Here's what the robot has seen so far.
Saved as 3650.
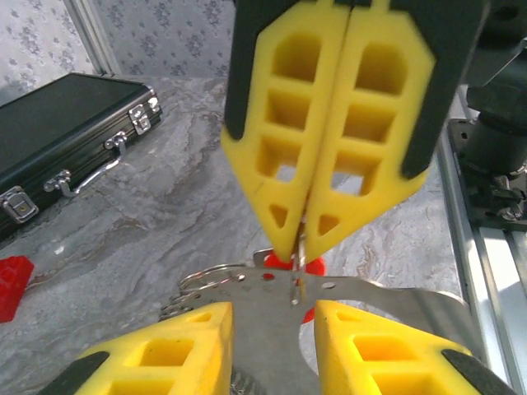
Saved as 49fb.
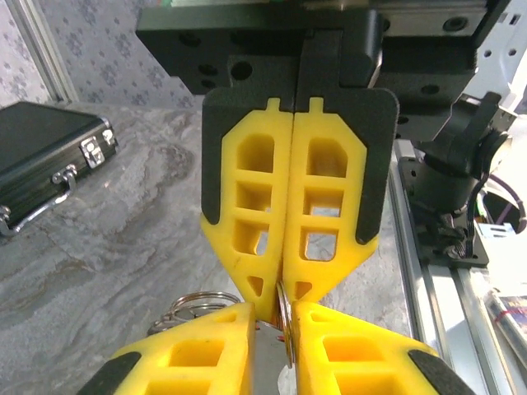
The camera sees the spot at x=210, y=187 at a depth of 9.4 cm.
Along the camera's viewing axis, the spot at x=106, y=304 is 31.5 cm out.
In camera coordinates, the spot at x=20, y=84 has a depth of 67.4 cm.
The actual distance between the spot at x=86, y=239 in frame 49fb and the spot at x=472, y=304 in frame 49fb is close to 42.2 cm.
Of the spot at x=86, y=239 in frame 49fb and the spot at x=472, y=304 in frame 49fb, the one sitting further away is the spot at x=86, y=239 in frame 49fb.
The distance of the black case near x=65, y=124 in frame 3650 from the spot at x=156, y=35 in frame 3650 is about 40.2 cm.
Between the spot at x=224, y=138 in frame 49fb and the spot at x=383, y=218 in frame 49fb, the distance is 34.9 cm.
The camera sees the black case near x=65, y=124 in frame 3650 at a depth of 42.3 cm.
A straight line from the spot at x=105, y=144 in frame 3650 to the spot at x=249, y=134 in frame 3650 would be 42.3 cm long.
